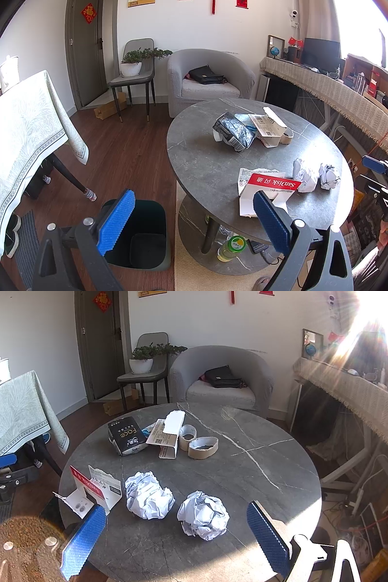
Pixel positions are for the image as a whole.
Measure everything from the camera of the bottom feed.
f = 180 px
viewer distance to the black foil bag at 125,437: 0.30 meters
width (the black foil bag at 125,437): 0.06 meters
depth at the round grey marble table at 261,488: 0.23 meters
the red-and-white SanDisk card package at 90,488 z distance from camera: 0.20 meters
